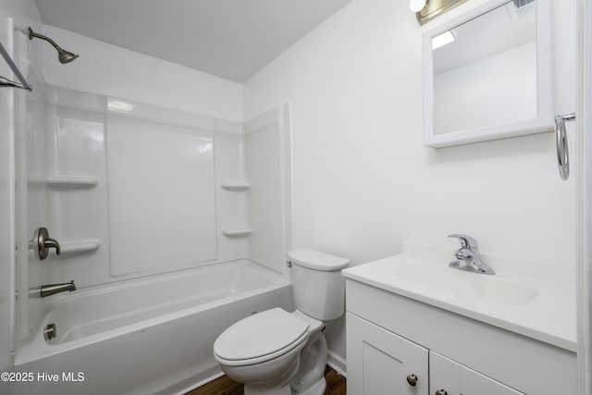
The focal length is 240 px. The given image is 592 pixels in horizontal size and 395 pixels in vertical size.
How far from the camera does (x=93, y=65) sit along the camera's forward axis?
1.82 metres

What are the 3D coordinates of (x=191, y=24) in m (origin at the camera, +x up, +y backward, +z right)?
(1.19, -1.66, -0.72)

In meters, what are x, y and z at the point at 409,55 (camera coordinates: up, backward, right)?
(0.71, -1.20, 0.57)

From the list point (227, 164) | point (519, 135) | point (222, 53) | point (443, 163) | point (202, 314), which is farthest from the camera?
point (227, 164)

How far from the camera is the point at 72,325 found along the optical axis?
5.40 feet

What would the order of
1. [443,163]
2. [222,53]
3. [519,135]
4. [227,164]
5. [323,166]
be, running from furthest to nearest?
[227,164]
[222,53]
[323,166]
[443,163]
[519,135]

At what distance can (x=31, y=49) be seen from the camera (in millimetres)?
1327

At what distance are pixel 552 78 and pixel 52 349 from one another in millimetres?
2261

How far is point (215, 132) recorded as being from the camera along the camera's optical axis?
7.88 ft

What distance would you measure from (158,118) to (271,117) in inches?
38.0

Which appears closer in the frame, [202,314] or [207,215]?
[202,314]

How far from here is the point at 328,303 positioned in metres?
1.40

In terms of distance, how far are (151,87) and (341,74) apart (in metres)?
1.62

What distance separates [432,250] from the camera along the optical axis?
3.64 ft

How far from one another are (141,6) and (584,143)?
82.4 inches

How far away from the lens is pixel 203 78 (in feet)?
7.66

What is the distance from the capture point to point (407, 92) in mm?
1213

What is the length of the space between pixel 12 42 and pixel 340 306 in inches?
79.3

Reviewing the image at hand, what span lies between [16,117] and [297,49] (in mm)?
1696

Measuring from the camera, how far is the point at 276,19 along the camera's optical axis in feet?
5.33

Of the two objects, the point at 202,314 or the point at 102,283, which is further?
the point at 102,283

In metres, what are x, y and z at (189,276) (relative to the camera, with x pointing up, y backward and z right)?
(-0.71, -2.16, -0.96)
